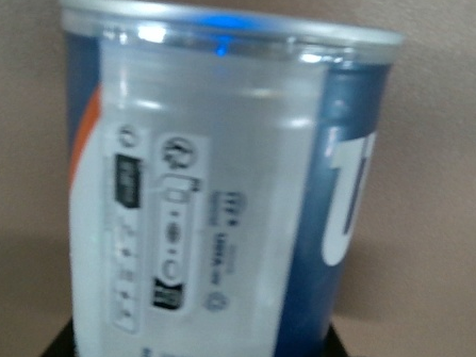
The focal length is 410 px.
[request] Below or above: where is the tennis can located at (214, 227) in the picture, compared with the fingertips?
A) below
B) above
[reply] B
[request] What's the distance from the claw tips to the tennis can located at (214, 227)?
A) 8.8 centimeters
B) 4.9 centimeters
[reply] A
